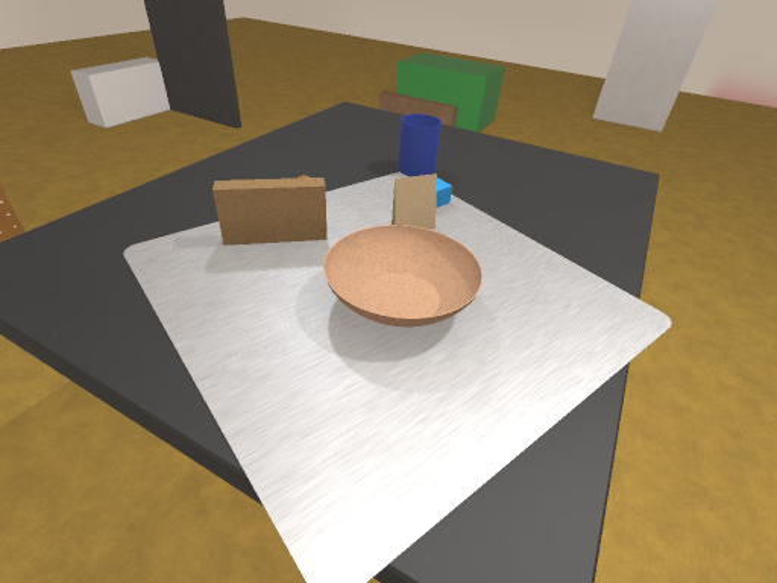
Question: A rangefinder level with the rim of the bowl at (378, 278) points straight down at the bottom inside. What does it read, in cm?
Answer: 3.6

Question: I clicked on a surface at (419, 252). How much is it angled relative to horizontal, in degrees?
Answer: 44

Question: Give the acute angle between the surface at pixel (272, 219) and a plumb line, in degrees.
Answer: 0

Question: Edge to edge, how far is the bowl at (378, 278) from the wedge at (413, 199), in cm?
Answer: 5.0

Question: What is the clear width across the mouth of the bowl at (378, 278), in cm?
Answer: 13.8

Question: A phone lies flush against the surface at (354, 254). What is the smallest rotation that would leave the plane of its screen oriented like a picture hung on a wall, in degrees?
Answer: 41

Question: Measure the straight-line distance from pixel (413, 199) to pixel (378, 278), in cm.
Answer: 11.5

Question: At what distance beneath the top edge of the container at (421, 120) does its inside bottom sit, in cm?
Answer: 6.5

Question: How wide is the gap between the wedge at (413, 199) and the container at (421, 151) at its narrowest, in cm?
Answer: 12.7

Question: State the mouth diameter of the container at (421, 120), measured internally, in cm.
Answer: 5.3

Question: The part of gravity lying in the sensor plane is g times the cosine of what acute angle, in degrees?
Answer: 39

